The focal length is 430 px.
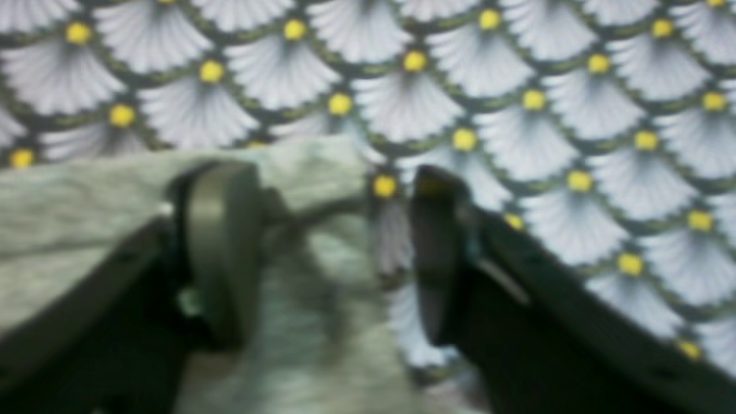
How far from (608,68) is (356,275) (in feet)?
0.338

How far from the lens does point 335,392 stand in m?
0.103

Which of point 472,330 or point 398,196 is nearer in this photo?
point 472,330

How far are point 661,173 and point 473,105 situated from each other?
62 mm

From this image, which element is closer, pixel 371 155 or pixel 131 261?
pixel 131 261

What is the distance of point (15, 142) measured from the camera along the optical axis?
10.8 cm

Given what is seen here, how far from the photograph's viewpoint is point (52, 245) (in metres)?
0.104

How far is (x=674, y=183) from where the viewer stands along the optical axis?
0.457ft

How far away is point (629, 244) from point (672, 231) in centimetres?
1.5

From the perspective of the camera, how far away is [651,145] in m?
0.140

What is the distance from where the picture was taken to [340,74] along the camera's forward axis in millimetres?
126

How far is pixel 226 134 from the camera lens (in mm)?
118

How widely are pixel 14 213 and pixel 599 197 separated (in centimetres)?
16.2

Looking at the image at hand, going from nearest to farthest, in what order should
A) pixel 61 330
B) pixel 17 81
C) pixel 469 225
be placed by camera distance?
pixel 61 330
pixel 469 225
pixel 17 81

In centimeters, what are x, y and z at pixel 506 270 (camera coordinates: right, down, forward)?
(2.4, 1.1, 7.9)

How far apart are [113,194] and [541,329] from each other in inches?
4.11

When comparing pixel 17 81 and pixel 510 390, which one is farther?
pixel 17 81

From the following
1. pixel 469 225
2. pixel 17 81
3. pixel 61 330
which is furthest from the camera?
pixel 17 81

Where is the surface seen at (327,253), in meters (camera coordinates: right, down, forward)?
(-0.011, 0.012, 0.113)

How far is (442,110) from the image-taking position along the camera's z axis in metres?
0.130

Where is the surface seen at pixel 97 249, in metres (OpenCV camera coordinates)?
(-0.070, 0.011, 0.106)

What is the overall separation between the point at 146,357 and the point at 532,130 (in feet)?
0.387

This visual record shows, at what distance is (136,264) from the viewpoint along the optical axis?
74mm
